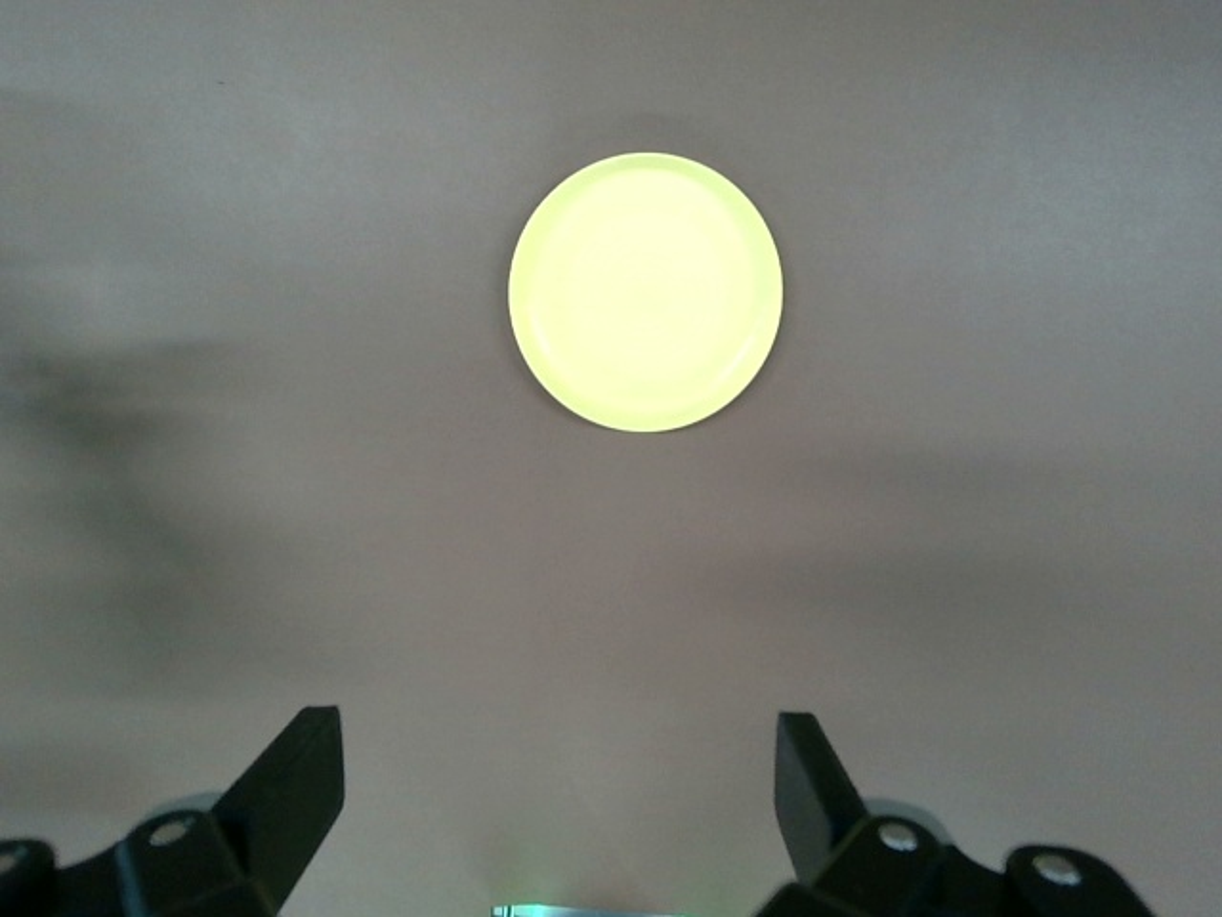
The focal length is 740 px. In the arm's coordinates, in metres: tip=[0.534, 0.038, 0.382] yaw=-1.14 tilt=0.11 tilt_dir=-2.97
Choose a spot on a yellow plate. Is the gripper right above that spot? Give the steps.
Yellow plate: at (646, 266)
Where the gripper would land: (610, 427)
Error right in the image ≈ 0.026 m
Error up in the image ≈ 0.111 m
Image right, in the arm's axes = (cos(yaw), sin(yaw)) = (cos(-1.14), sin(-1.14)) = (0.418, -0.909)
Image up, in the arm's axes = (-sin(yaw), cos(yaw)) = (0.909, 0.418)
Move = error right × image right + error up × image up = 0.026 × (0.418, -0.909) + 0.111 × (0.909, 0.418) = (0.112, 0.023) m
Goal = tip + move = (0.534, 0.038) + (0.112, 0.023) = (0.646, 0.061) m
Length of the move = √(0.112² + 0.023²) = 0.114 m
Lined up (within 0.02 m)? 0.114 ≥ 0.02, so no
